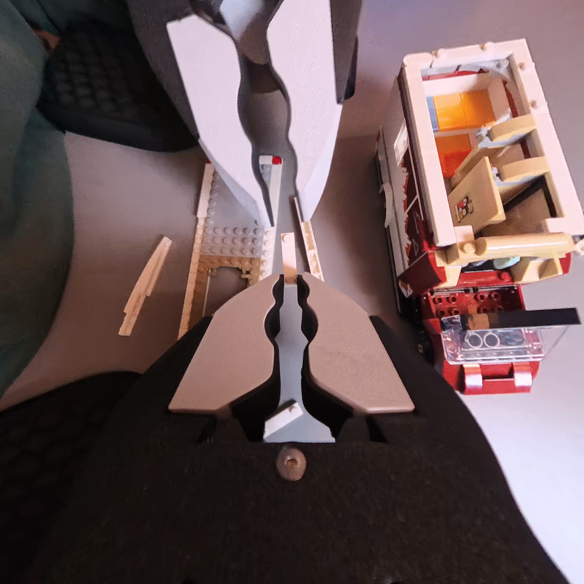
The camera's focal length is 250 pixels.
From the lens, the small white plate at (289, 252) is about fifteen centimetres away.
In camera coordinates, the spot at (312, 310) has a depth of ten centimetres.
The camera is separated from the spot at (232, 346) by eight centimetres.
